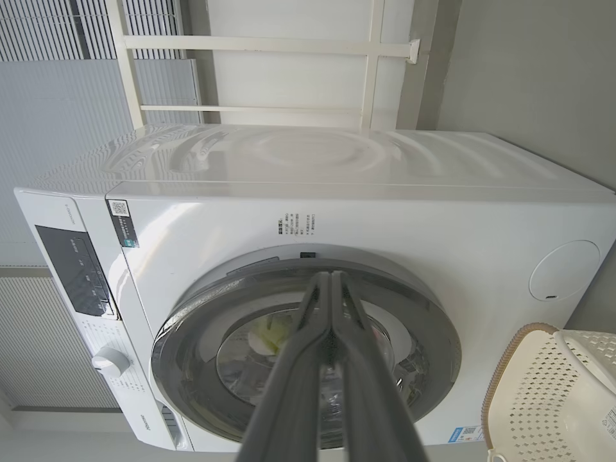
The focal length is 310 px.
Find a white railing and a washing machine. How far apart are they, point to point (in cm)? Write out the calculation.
White railing: at (371, 49), depth ≈ 94.3 cm
Washing machine: at (194, 219), depth ≈ 37.3 cm
Difference across the image ≈ 62.8 cm
Depth difference = 94.3 − 37.3 = 57.0 cm
Total distance = √(difference across the image² + depth difference²) = √(62.8² + 57.0²) = 84.8 cm
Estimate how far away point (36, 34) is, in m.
0.89
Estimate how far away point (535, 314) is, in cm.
48.3
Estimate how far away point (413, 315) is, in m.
0.40
